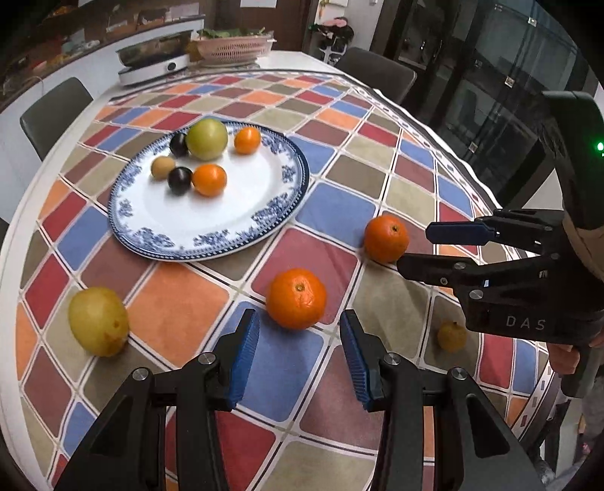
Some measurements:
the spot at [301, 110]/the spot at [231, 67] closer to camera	The spot at [301, 110].
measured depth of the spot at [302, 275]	14.4 cm.
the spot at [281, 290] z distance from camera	13.8 cm.
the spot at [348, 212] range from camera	22.4 cm.
